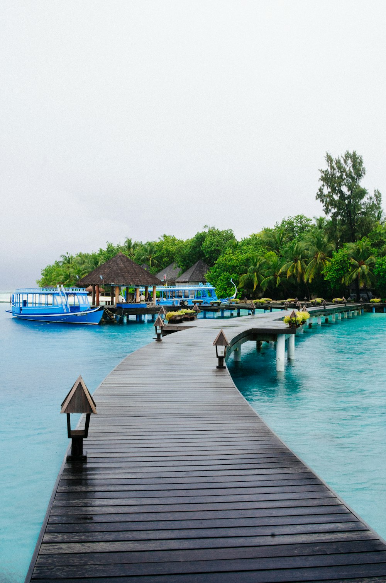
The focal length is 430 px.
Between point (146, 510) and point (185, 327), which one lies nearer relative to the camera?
point (146, 510)

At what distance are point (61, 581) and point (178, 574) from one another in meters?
0.71

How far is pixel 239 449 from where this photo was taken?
15.5 ft

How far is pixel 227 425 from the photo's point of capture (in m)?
5.62

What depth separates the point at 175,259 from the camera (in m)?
58.7

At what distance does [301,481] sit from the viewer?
155 inches

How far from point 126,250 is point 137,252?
403 centimetres

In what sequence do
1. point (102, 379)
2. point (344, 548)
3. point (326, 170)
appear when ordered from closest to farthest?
1. point (344, 548)
2. point (102, 379)
3. point (326, 170)

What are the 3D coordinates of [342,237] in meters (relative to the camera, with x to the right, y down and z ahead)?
(15.68, -5.62, 45.09)

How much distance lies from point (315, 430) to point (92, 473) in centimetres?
590

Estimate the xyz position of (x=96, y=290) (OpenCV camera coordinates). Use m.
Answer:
(-8.11, -0.11, 35.97)

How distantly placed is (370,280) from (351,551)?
41.0m

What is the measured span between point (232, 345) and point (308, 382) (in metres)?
2.65

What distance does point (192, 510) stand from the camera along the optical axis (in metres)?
3.40

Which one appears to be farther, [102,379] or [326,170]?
[326,170]

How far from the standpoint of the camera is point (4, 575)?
170 inches

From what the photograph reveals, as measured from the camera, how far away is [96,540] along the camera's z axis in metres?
2.99

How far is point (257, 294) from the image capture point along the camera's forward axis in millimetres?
48281

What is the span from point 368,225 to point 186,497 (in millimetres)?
45435

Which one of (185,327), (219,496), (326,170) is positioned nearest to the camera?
(219,496)

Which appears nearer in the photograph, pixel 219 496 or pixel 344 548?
pixel 344 548

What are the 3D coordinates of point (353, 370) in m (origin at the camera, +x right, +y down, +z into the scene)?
(5.64, 2.76, 15.06)

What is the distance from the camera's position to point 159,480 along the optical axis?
3.92 meters
